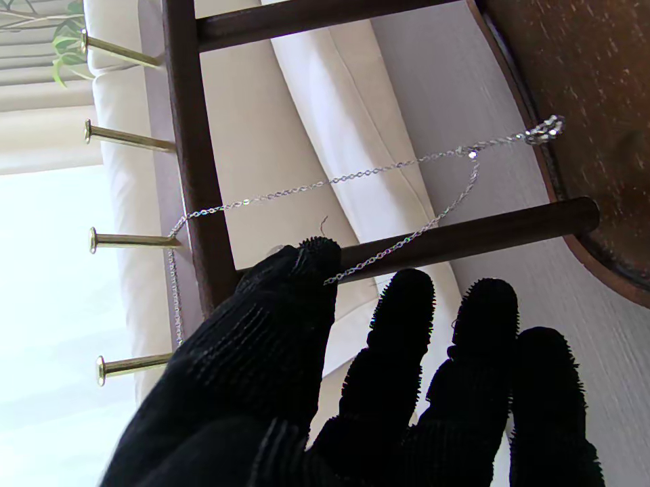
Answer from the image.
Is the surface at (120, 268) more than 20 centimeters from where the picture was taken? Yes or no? yes
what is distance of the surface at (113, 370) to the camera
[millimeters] It's 156 millimeters away.
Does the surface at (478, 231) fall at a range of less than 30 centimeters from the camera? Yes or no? yes
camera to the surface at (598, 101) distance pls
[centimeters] The surface at (598, 101) sits about 12.7 centimeters away.
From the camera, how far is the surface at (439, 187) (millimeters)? 327 millimeters.
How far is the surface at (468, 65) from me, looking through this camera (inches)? Roughly 9.4 inches from the viewpoint.
